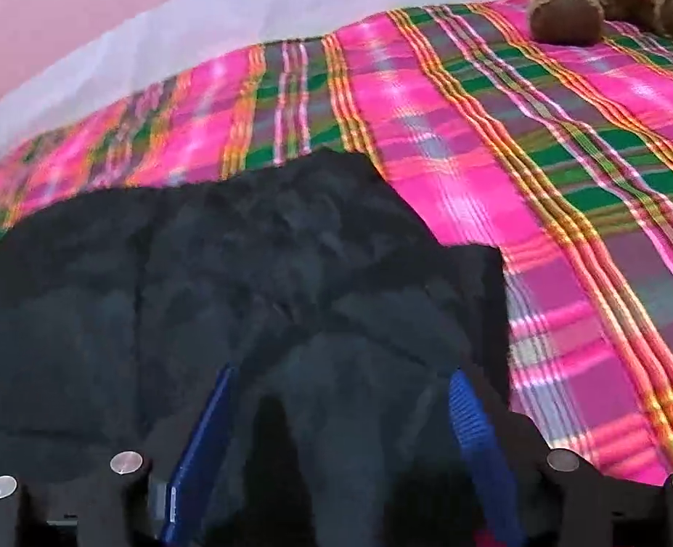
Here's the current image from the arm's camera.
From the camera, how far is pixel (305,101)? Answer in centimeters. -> The camera is 54.8 centimeters from pixel (305,101).
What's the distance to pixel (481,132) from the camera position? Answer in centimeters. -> Estimated at 39.3 centimeters.
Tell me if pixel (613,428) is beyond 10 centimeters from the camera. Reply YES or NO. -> YES.
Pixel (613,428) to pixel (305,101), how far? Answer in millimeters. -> I get 507 millimeters.
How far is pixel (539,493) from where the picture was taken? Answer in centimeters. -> Approximately 6.5 centimeters.
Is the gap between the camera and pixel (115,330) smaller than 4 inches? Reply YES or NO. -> NO.
